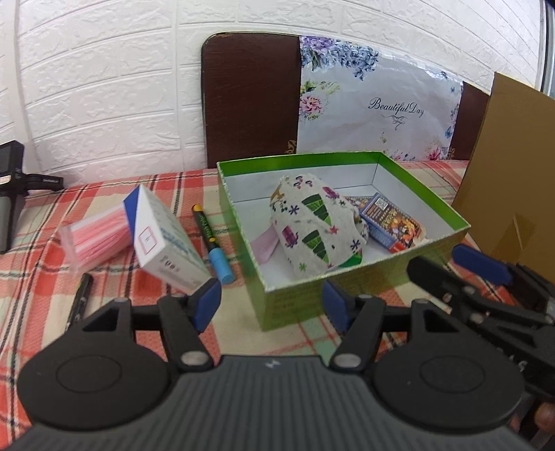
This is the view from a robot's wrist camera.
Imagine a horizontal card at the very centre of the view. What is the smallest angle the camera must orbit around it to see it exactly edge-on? About 39°.
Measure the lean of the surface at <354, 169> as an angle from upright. About 3°.
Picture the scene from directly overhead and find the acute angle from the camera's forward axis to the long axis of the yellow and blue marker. About 32°.
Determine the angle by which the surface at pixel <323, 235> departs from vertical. About 51°.
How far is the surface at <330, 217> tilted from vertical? About 71°.
